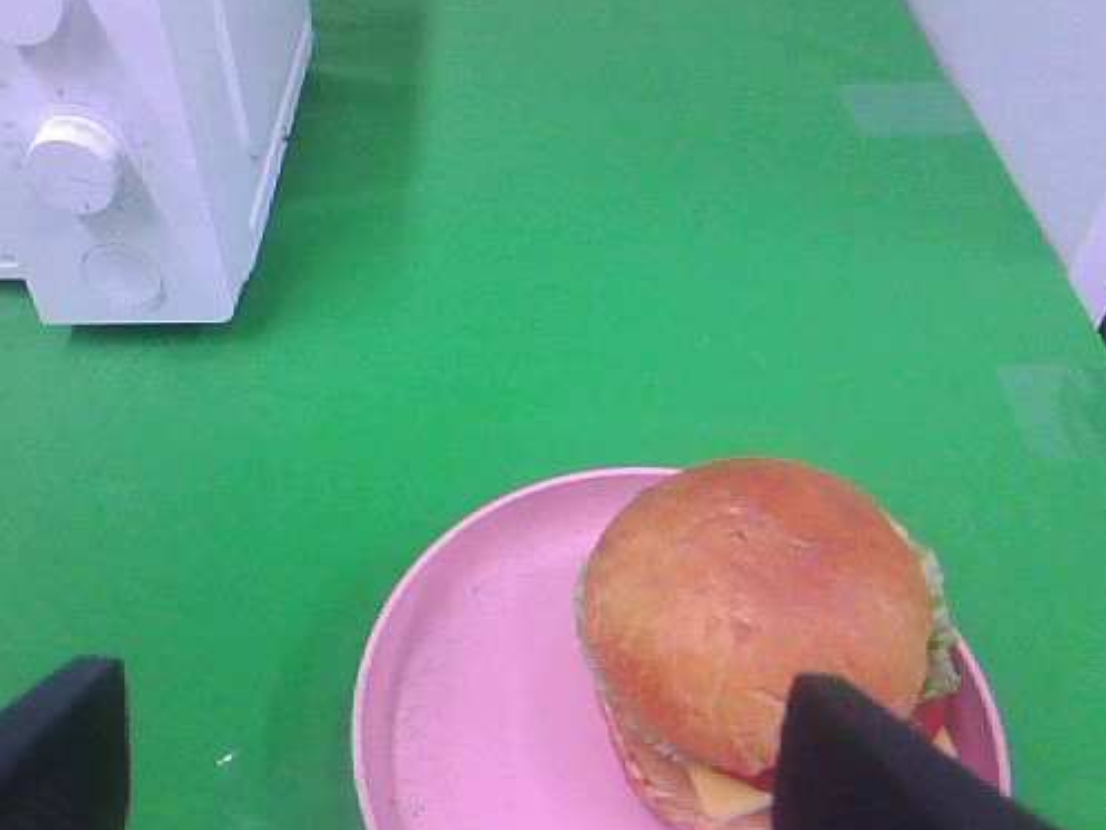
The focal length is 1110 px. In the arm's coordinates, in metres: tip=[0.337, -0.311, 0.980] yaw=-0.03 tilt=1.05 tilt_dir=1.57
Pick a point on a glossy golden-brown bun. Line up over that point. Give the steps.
Glossy golden-brown bun: pixel (753, 606)
Where the gripper would land: below the image
Offset right in the image ≈ 0.077 m
Offset up in the image ≈ 0.107 m
Image right, in the arm's axes = (cos(yaw), sin(yaw)) = (cos(-0.03), sin(-0.03)) = (1.000, -0.030)
Image up, in the arm's axes = (-sin(yaw), cos(yaw)) = (0.030, 1.000)
Move = offset right * image right + offset up * image up = 0.077 * (1.000, -0.030) + 0.107 * (0.030, 1.000) = (0.080, 0.105) m
Target = tip + move = (0.337, -0.311) + (0.080, 0.105) = (0.417, -0.206) m
Distance to move = sqrt(0.080^2 + 0.105^2) = 0.132 m
Lined up before the move (within 0.02 m)? 0.132 >= 0.02, so no
